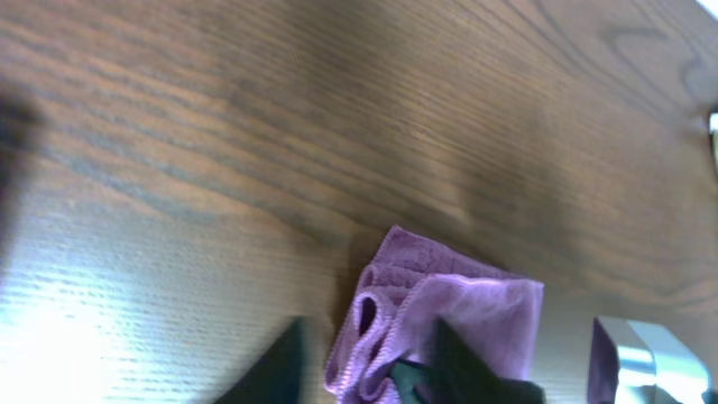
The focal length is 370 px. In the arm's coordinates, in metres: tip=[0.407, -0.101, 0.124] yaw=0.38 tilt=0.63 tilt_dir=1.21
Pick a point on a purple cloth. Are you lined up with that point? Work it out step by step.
Purple cloth: at (424, 284)
Spot straight below the gripper: (259, 257)
Offset right in the image: about 0.079 m
Offset up in the image: about -0.011 m
Image right, in the arm's axes = (cos(yaw), sin(yaw)) = (cos(0.38), sin(0.38)) = (0.929, 0.371)
Image up, in the arm's axes = (-sin(yaw), cos(yaw)) = (-0.371, 0.929)
Move = offset right * image right + offset up * image up = 0.079 * (0.929, 0.371) + (-0.011) * (-0.371, 0.929) = (0.077, 0.019) m
Target = tip + move = (0.407, -0.101) + (0.077, 0.019) = (0.484, -0.082) m
Distance to move = sqrt(0.077^2 + 0.019^2) = 0.079 m
Lined up (within 0.02 m)? 0.079 >= 0.02, so no
